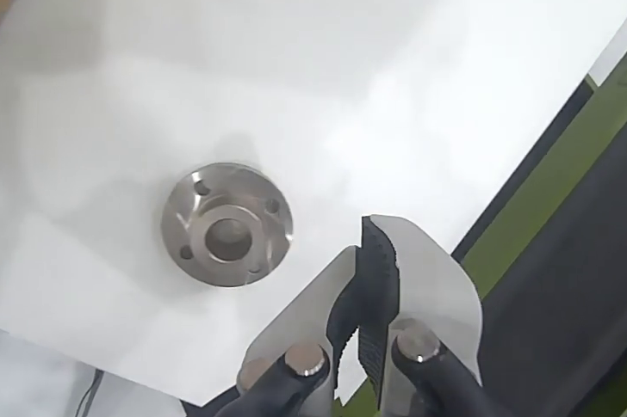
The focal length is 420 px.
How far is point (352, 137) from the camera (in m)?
0.191
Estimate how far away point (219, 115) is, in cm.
17.5
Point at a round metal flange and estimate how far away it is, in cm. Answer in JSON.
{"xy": [226, 225], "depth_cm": 17.7}
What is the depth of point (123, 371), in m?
0.203
